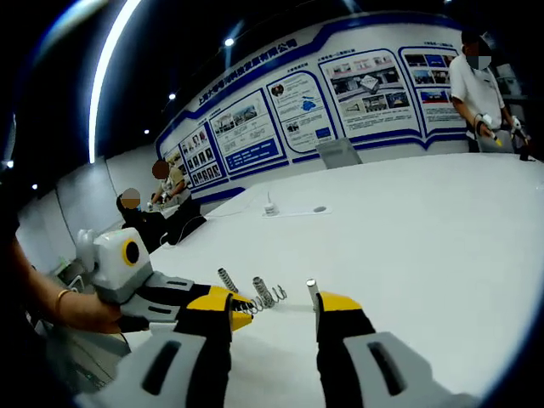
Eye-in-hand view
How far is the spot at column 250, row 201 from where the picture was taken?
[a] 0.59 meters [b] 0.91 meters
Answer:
b
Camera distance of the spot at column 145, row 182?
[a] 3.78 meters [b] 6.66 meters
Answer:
a
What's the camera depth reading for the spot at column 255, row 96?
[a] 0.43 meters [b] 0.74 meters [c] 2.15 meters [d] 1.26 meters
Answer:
c
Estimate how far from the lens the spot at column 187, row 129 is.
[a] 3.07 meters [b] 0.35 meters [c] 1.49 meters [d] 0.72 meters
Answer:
a
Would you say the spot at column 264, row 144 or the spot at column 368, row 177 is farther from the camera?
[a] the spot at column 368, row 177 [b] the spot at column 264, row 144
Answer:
b
